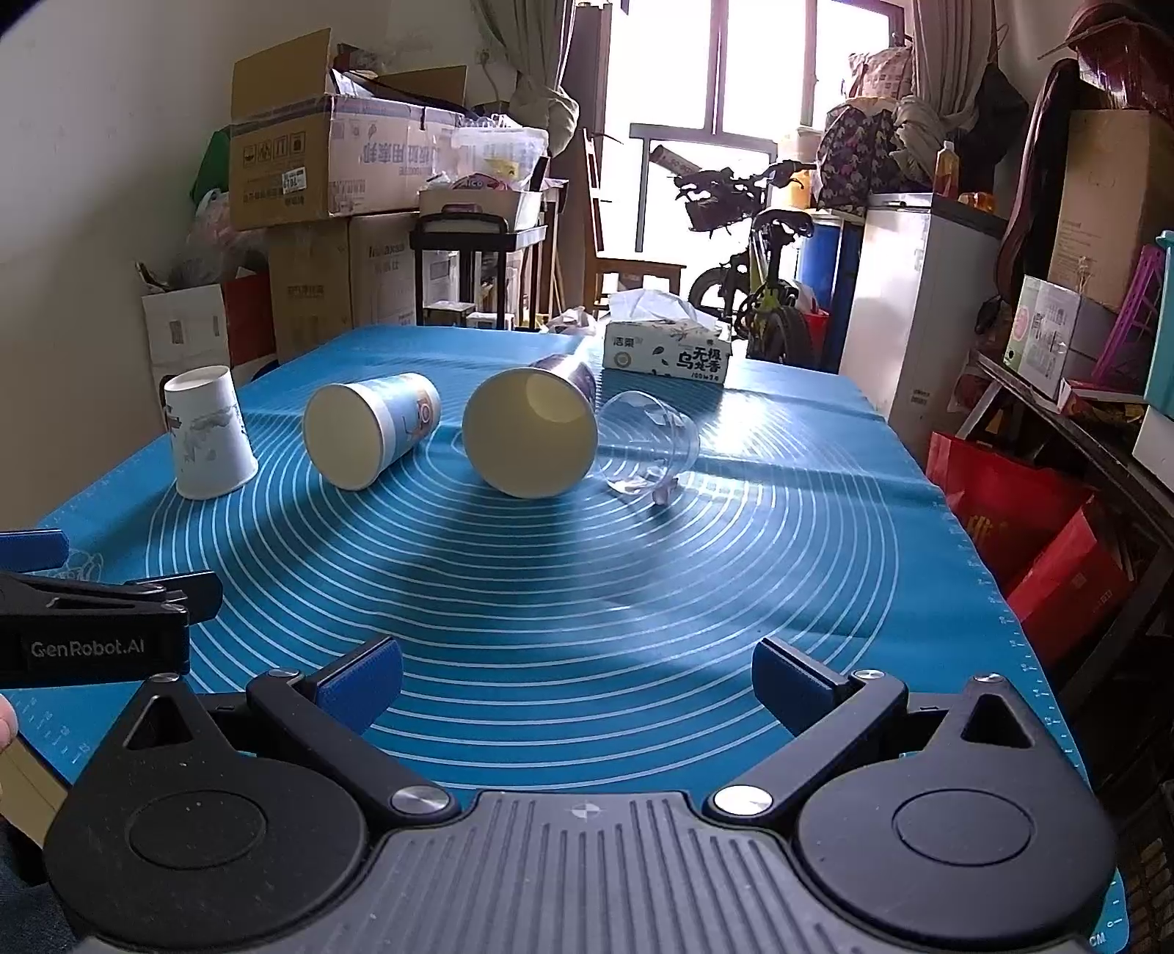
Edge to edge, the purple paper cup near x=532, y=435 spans 3.2 in.
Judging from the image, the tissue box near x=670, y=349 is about 5.2 in long.
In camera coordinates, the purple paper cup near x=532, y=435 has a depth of 12.8 in.
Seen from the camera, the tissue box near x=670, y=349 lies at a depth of 21.8 in.
